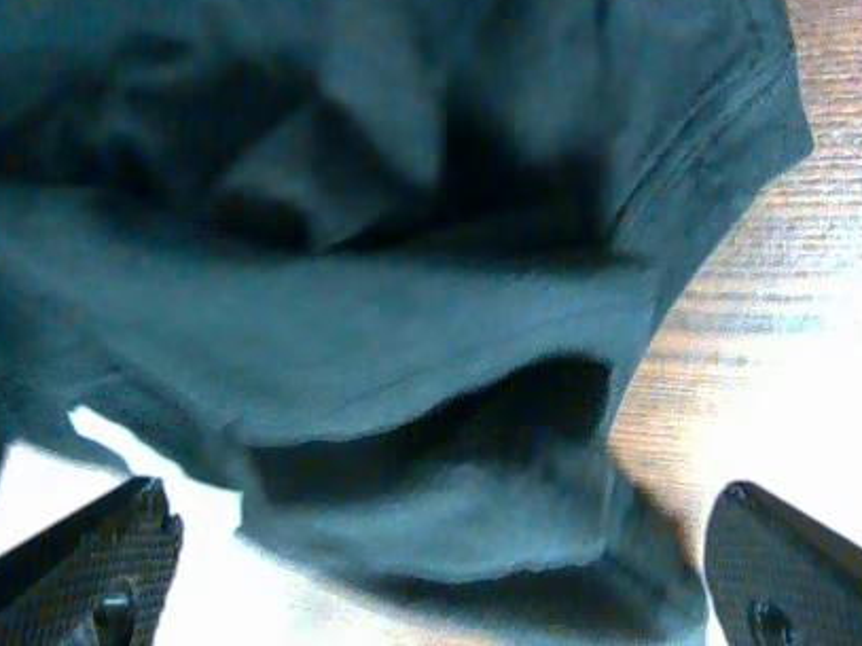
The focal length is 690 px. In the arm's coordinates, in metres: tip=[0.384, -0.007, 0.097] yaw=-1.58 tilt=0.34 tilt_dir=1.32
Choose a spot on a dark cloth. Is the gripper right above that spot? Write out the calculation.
Dark cloth: at (270, 168)
Going straight down, the gripper lands at: (538, 326)
Offset right in the picture ~ -0.065 m
Offset up in the picture ~ 0.030 m
Picture right, in the arm's axes = (cos(yaw), sin(yaw)) = (cos(-1.58), sin(-1.58)) = (-0.009, -1.000)
Picture up, in the arm's axes = (-sin(yaw), cos(yaw)) = (1.000, -0.009)
Move = offset right * picture right + offset up * picture up = -0.065 * (-0.009, -1.000) + 0.030 * (1.000, -0.009) = (0.031, 0.065) m
Goal = tip + move = (0.384, -0.007) + (0.031, 0.065) = (0.415, 0.058) m
Length of the move = sqrt(0.031**2 + 0.065**2) = 0.072 m
Lined up (within 0.02 m)? 0.072 >= 0.02, so no
